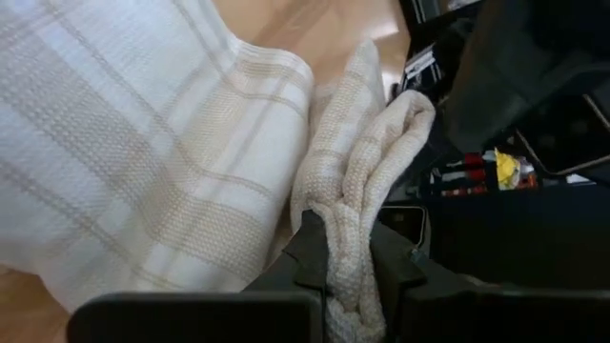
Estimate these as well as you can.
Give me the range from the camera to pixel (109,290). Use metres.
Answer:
0.11 m
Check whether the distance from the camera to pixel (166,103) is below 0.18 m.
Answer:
yep
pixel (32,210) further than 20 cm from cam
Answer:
nope
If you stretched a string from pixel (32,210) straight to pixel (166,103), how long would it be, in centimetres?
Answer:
6 cm
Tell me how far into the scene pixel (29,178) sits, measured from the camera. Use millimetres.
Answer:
90 mm
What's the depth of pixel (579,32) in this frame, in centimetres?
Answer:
12 cm
